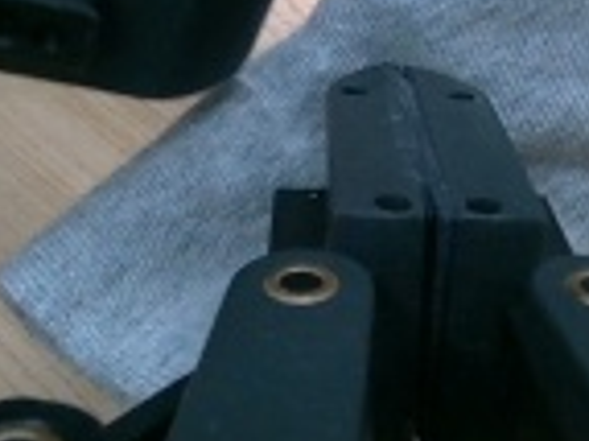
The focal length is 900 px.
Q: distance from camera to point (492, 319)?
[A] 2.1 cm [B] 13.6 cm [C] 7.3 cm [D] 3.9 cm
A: [C] 7.3 cm
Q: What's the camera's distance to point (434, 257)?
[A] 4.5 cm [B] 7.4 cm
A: [B] 7.4 cm
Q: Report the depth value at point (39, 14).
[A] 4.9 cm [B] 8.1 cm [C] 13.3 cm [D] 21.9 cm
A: [B] 8.1 cm
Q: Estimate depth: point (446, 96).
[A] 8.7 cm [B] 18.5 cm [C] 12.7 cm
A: [A] 8.7 cm
